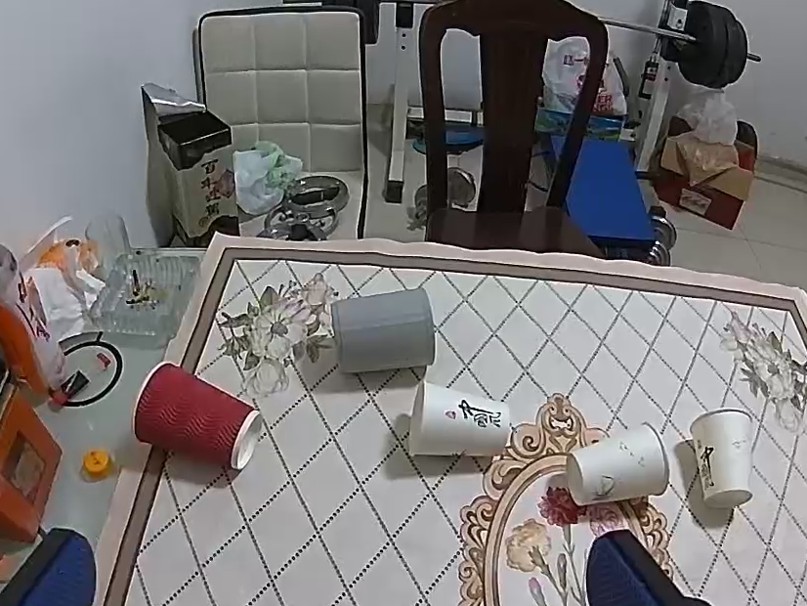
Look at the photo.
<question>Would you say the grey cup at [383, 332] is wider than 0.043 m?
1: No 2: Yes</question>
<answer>2</answer>
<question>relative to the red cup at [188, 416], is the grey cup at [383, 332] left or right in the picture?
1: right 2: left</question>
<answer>1</answer>
